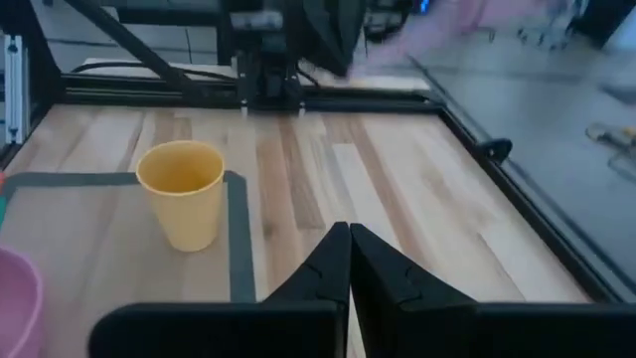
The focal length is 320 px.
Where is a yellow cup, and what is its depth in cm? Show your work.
Position in the image: (182, 165)
Edge pixels: (168, 143), (214, 238)
Apparent span = sqrt((214 - 168)^2 + (238 - 143)^2) = 106 px
True span ≈ 11.6 cm
Distance from the camera = focal length * true span / apparent span = 320 * 11.6 / 106 = 35.0 cm
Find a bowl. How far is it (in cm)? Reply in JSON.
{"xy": [21, 281], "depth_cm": 26.0}
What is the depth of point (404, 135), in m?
0.620
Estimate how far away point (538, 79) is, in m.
3.511
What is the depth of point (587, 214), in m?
1.925
